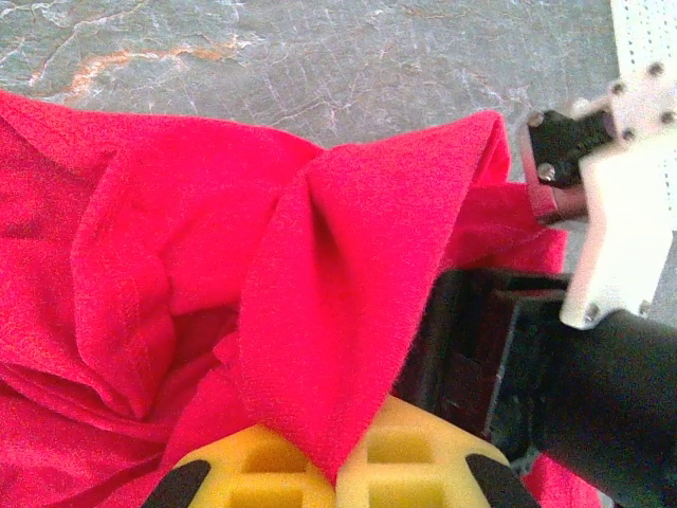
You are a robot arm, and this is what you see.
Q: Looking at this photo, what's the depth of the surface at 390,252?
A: 3.2 in.
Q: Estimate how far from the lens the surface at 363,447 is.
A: 2.7 in.
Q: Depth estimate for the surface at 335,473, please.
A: 2.4 in.
